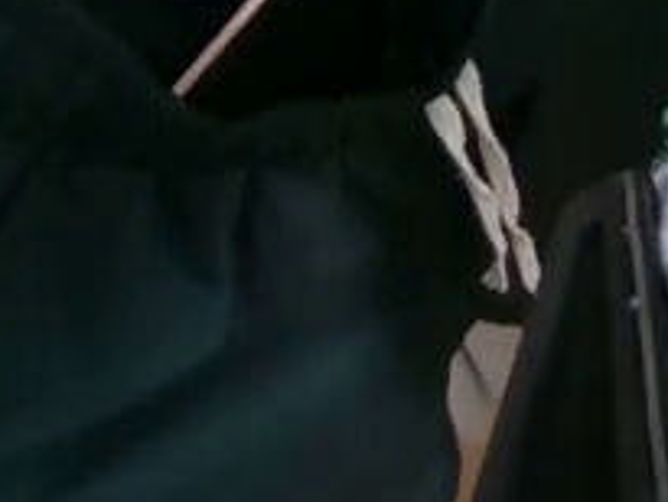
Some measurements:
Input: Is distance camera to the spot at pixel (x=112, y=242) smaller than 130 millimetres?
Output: no
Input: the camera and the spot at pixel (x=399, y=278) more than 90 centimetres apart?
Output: no
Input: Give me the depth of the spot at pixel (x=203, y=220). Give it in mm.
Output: In this image, the depth of the spot at pixel (x=203, y=220) is roughly 335 millimetres.
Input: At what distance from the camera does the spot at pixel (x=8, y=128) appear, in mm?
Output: From where the picture was taken, the spot at pixel (x=8, y=128) is about 282 millimetres away.
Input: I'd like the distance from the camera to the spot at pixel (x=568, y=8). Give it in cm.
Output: Measured from the camera, the spot at pixel (x=568, y=8) is 45.4 centimetres away.
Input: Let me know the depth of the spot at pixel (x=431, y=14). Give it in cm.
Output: The camera sees the spot at pixel (x=431, y=14) at a depth of 37.1 centimetres.
